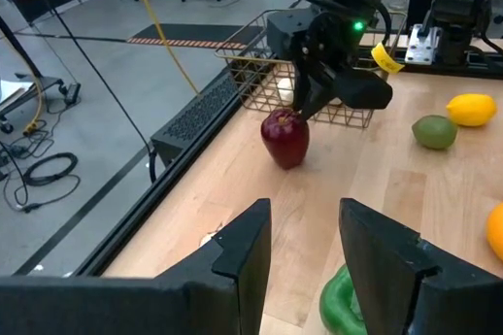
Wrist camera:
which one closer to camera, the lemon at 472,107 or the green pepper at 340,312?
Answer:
The green pepper
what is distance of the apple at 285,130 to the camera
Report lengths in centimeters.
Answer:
About 44.2 cm
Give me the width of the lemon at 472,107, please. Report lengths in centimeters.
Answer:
About 4.7 cm
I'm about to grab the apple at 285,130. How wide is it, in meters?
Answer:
About 0.067 m
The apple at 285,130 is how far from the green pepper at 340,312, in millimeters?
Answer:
About 254 mm
